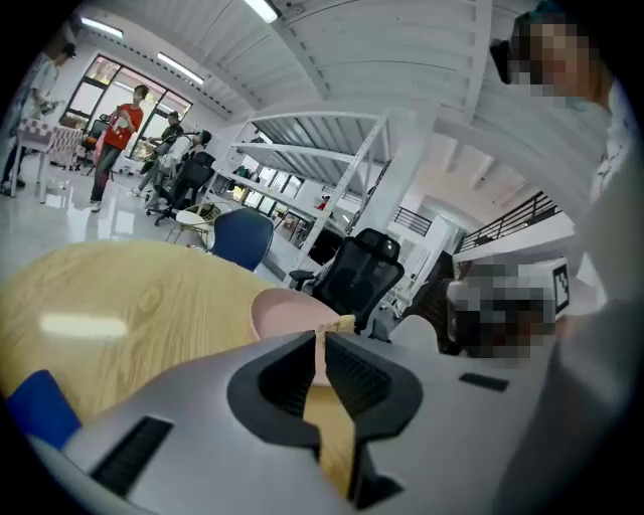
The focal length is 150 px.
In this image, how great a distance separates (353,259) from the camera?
115.5cm

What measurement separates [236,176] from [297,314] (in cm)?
182.2

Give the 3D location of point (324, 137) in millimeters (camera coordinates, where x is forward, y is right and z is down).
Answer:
(1462, 32, -1362)

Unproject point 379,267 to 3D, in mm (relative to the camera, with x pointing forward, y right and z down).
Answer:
(1066, 423, 70)

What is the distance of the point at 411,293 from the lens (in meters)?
2.64

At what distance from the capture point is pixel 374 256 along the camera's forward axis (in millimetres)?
1092

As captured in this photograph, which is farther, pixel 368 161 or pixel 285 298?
pixel 368 161

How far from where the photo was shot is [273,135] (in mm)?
1895

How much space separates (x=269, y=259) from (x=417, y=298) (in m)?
2.86

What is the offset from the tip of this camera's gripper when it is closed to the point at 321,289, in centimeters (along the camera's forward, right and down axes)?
(111.7, -1.0, 20.6)

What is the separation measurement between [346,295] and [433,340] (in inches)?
27.31

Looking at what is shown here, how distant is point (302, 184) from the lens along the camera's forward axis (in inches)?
264.14

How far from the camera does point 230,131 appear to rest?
11.592 ft

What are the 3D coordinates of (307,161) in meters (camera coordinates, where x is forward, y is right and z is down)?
(1.303, -0.135, -0.913)

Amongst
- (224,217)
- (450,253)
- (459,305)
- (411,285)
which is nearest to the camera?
(459,305)

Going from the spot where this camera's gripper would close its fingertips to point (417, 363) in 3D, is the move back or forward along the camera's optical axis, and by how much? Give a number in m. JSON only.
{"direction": "back", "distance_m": 0.057}

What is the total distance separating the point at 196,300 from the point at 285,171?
2.23 m

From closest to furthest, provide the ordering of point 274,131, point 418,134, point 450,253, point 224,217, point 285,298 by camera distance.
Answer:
point 285,298
point 224,217
point 418,134
point 274,131
point 450,253

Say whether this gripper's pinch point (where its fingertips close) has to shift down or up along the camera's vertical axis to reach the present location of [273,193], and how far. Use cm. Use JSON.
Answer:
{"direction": "up", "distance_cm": 57.5}

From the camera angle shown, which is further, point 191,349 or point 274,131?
point 274,131

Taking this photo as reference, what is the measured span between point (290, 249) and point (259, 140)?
64.53 inches

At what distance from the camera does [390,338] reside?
799 millimetres

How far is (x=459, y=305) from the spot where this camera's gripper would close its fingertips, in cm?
13.3

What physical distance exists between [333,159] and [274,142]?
190.4 centimetres

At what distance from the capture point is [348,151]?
1523mm

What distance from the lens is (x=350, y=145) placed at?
1.39 metres
